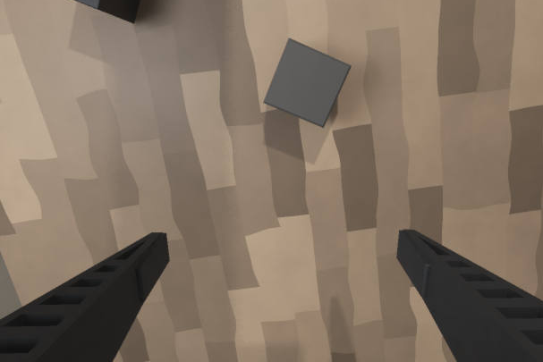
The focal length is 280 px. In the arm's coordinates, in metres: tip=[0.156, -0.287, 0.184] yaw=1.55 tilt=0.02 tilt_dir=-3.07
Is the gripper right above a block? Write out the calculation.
Block: pixel (306, 83)
Spot straight below the gripper: (283, 158)
Offset right in the picture ≈ 0.015 m
Offset up in the picture ≈ 0.060 m
Picture right, in the arm's axes = (cos(yaw), sin(yaw)) = (cos(1.55), sin(1.55)) = (0.021, 1.000)
Picture up, in the arm's axes = (-sin(yaw), cos(yaw)) = (-1.000, 0.021)
Move = offset right * picture right + offset up * picture up = 0.015 * (0.021, 1.000) + 0.060 * (-1.000, 0.021) = (-0.060, 0.016) m
Goal = tip + move = (0.156, -0.287) + (-0.060, 0.016) = (0.096, -0.271) m
Distance to move = sqrt((-0.060)^2 + 0.016^2) = 0.062 m
Lined up (within 0.02 m)? 0.062 >= 0.02, so no
